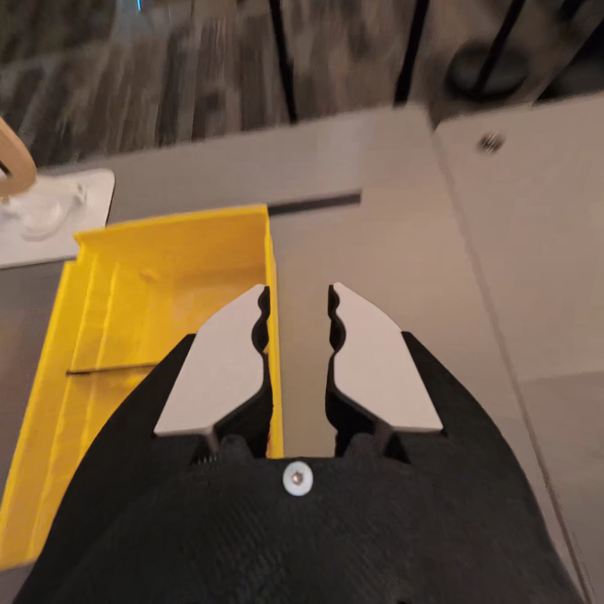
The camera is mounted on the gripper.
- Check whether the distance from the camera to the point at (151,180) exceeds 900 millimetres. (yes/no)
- no
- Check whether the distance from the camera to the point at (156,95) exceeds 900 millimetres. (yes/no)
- yes
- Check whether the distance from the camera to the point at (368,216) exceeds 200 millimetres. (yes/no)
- yes
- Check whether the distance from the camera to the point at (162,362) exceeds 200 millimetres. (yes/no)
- no
